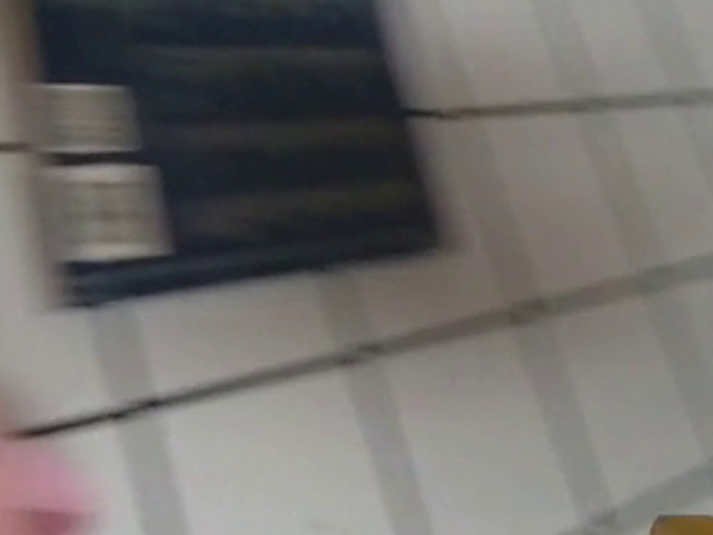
Would the spot at (465, 355) be more than 800 mm from the camera in this shot? Answer: Nope.
Estimate how far from the lens the spot at (372, 398) is. Answer: 401 mm.
depth of the spot at (546, 352) Answer: 465 mm.
what is distance of the spot at (347, 425) to the camera Answer: 390 mm.
Please report the distance between the lens and the spot at (415, 300). Answer: 430 mm.
What depth would a depth sensor at the camera report for the spot at (455, 121)? Answer: 478 mm.
